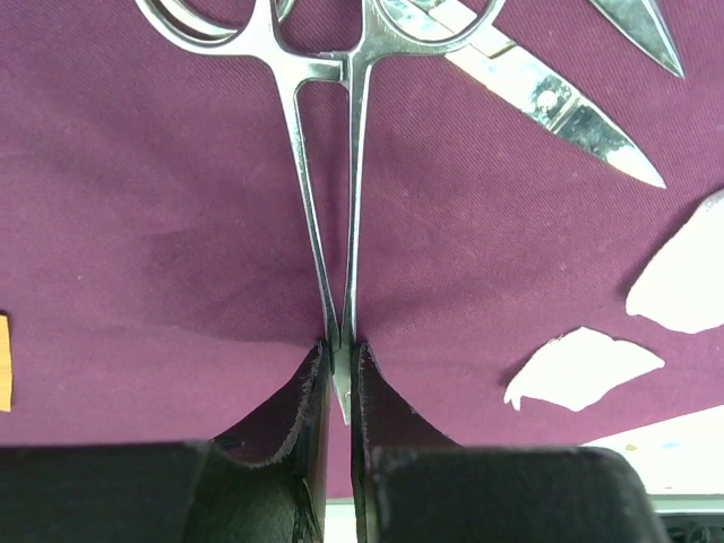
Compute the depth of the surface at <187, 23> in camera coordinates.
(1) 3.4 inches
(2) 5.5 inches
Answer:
(1)
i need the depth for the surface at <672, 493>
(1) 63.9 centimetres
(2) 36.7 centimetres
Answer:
(2)
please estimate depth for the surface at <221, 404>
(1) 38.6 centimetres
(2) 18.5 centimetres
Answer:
(2)
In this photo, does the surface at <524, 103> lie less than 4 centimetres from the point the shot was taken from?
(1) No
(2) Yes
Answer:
(1)
